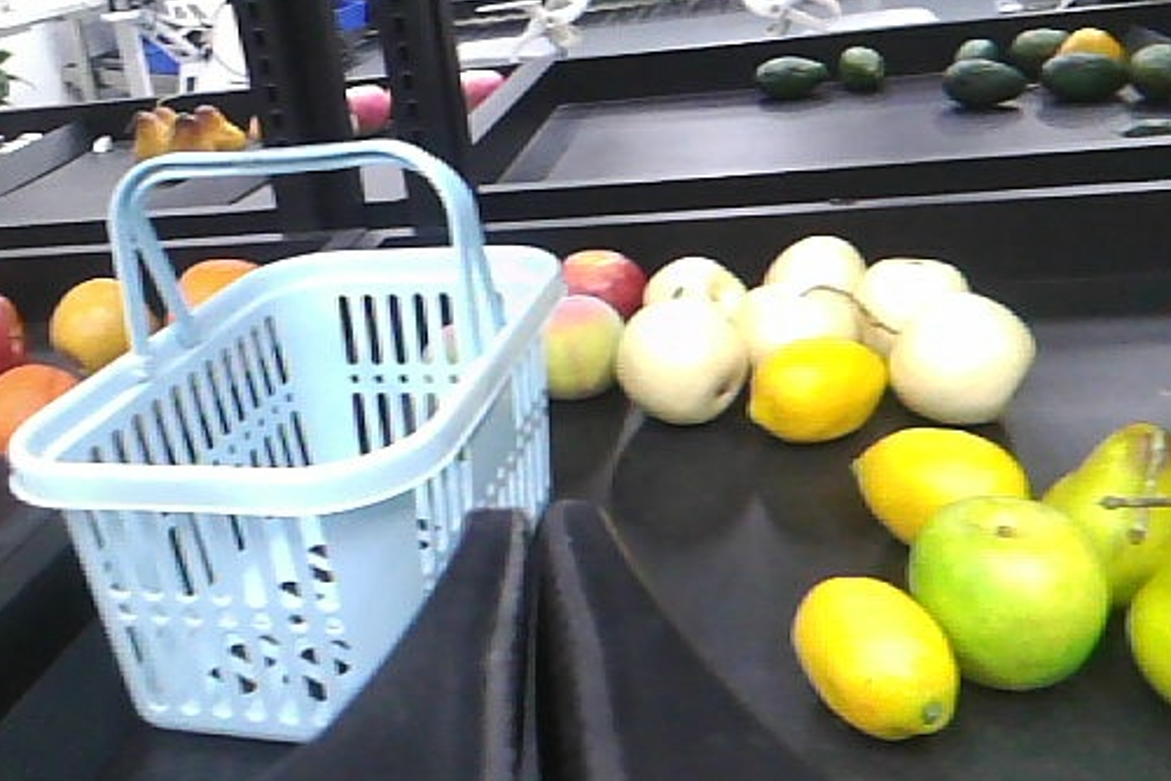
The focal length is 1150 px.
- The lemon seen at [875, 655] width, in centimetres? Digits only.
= 5.7
